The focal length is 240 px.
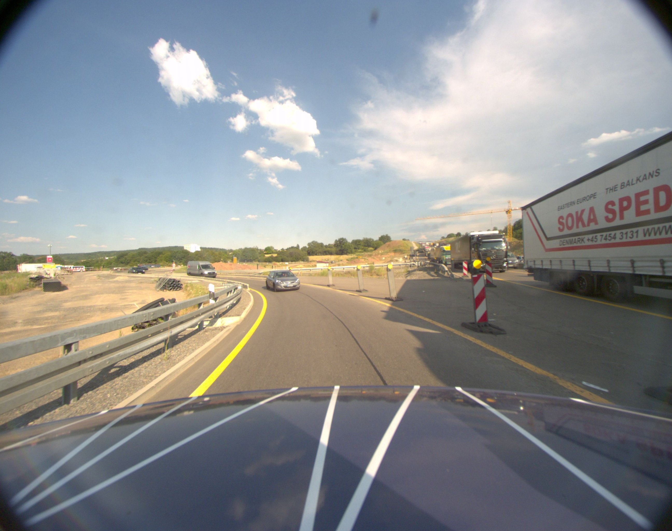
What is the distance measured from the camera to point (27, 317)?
1414 centimetres

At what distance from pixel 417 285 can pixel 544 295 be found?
666 centimetres

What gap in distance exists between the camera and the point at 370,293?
1358 centimetres

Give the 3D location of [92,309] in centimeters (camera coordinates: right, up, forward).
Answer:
(-1667, -282, 1606)

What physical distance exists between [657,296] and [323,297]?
11.4 meters

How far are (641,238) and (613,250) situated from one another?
93 cm

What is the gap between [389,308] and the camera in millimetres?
8755

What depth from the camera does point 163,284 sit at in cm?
2395

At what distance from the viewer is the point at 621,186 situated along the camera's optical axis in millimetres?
6275

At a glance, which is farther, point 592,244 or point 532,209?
point 532,209

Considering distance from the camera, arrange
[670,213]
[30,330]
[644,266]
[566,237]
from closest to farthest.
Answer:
1. [670,213]
2. [644,266]
3. [566,237]
4. [30,330]

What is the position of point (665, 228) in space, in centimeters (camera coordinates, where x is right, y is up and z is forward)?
(728, 87, 523)

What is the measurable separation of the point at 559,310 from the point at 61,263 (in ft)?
352

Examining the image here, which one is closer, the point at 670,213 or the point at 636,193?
the point at 670,213

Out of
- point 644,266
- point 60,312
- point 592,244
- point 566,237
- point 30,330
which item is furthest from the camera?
point 60,312

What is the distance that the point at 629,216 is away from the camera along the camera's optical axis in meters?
6.08

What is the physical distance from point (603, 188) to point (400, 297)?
7438 millimetres

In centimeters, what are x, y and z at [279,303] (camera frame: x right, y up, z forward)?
(-284, -174, 1153)

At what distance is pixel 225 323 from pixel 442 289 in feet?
35.2

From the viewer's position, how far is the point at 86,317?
1401 centimetres

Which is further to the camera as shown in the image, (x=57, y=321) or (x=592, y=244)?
(x=57, y=321)

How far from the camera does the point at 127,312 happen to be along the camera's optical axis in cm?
1536

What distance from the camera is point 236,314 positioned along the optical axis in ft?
30.2
